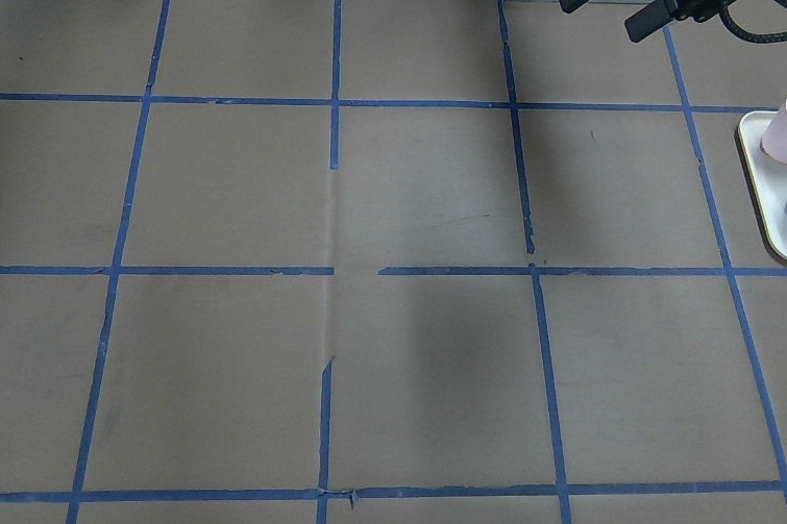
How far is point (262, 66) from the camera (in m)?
0.99
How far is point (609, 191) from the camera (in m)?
0.92
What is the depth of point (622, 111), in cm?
98.5
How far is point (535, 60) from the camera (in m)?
1.03
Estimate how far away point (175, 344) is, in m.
0.80
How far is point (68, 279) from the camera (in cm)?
83.2
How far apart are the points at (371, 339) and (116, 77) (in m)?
0.49
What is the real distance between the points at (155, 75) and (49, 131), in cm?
15.2
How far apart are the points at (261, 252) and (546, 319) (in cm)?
34.2
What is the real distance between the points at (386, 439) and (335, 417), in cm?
5.8
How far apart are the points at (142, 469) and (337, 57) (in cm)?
55.8
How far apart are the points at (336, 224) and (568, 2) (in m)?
0.44
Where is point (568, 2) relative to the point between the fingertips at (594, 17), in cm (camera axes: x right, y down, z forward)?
-3.1, -0.3, -4.0
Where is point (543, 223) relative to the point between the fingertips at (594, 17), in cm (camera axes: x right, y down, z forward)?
2.5, 19.2, 31.3
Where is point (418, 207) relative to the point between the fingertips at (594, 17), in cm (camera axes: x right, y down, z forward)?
-13.0, 17.3, 31.5
